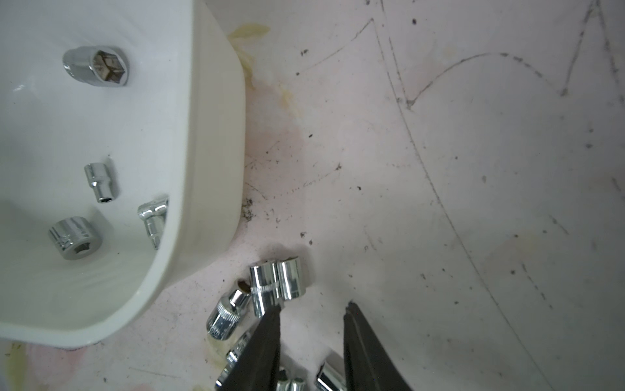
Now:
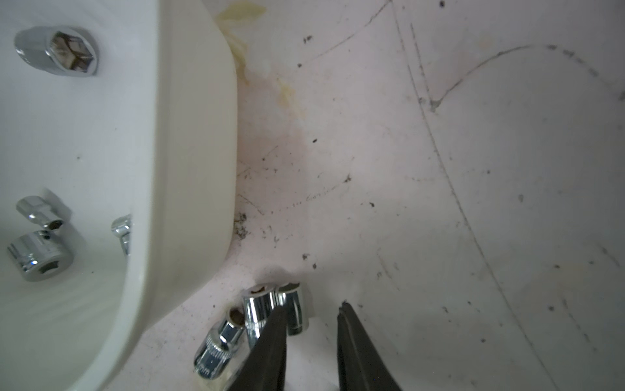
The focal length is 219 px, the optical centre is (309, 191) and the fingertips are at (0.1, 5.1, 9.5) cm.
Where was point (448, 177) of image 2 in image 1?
[422, 163]
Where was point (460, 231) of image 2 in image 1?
[434, 208]
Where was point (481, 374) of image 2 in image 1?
[456, 332]
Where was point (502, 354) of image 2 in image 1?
[473, 313]
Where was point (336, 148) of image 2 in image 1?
[329, 141]
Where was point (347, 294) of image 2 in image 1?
[339, 265]
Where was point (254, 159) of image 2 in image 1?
[259, 152]
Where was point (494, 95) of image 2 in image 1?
[459, 95]
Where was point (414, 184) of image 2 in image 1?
[394, 170]
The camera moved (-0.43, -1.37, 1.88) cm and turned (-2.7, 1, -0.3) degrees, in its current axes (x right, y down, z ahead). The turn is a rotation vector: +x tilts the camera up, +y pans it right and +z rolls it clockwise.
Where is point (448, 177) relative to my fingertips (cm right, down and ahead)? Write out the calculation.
Same point in image 1: (422, 163)
Lens distortion: small
With the camera's turn undone = (422, 163) rotated by (2.7, -1, 0.3) degrees = (418, 153)
Disparity in x = 418 - 448 = -30 px
Pixels from centre = 418 - 309 = 109 px
Depth = (focal length * move right - pixels from centre * move ahead) / disparity = (219 * (-0.43) - 109 * 1.88) / (-30) = (-94.17 - 204.92) / (-30) = -299.09 / (-30) = 10.0 cm
Right of the camera = (x - centre x) * depth / focal length = (448 - 309) * 10.0 / 219 = 6.3 cm
Down from the camera = (y - centre y) * depth / focal length = (177 - 191) * 10.0 / 219 = -0.6 cm
From the fingertips = (right, down, depth) - fingertips = (6.3, -0.6, 10.0) - (0.1, 5.1, 9.5) = (6.2, -5.7, 0.5) cm
Between the fingers? no
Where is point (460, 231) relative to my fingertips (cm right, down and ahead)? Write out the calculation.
Same point in image 1: (434, 208)
Lens distortion: small
With the camera's turn undone = (434, 208) rotated by (2.7, -1, 0.3) degrees = (429, 198)
Disparity in y = 198 - 231 = -33 px
Pixels from centre = 198 - 191 = 7 px
Depth = (focal length * move down - pixels from centre * move ahead) / disparity = (219 * (-1.37) - 7 * 1.88) / (-33) = (-300.03 - 13.16) / (-33) = -313.19 / (-33) = 9.5 cm
Right of the camera = (x - centre x) * depth / focal length = (460 - 309) * 9.5 / 219 = 6.6 cm
Down from the camera = (y - centre y) * depth / focal length = (231 - 191) * 9.5 / 219 = 1.7 cm
From the fingertips = (right, down, depth) - fingertips = (6.6, 1.7, 9.5) - (0.1, 5.1, 9.5) = (6.5, -3.4, 0.0) cm
Between the fingers? no
